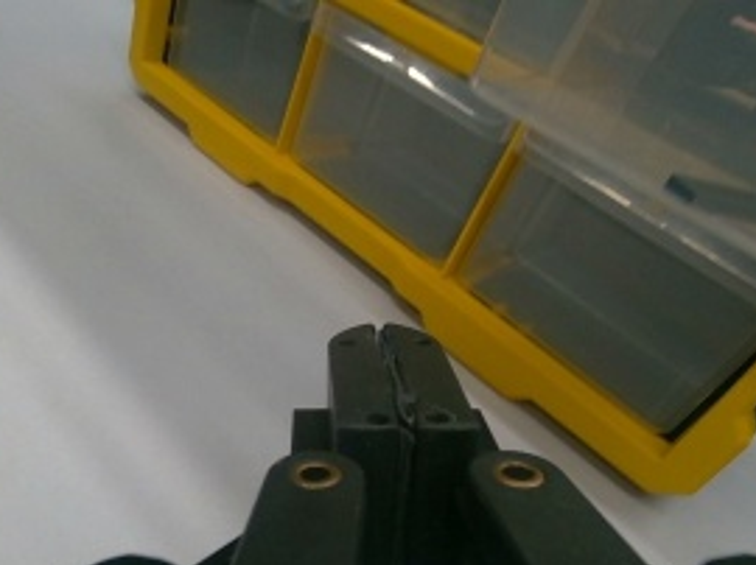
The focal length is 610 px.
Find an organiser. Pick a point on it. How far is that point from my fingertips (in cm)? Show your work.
Where the fingertips would meet: at (374, 371), depth ≈ 11.2 cm
Organiser: at (404, 138), depth ≈ 28.4 cm
Forward = object depth - fingertip depth = 28.4 - 11.2 = 17.2 cm
Right of the fingertips ≈ 2.8 cm
Down from the fingertips ≈ -9.9 cm
Total distance = sqrt(forward^2 + right^2 + down^2) = sqrt(17.2^2 + 2.8^2 + (-9.9)^2) = 20.0 cm
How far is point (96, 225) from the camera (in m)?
0.274
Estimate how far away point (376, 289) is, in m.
0.309
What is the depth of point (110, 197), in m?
0.297
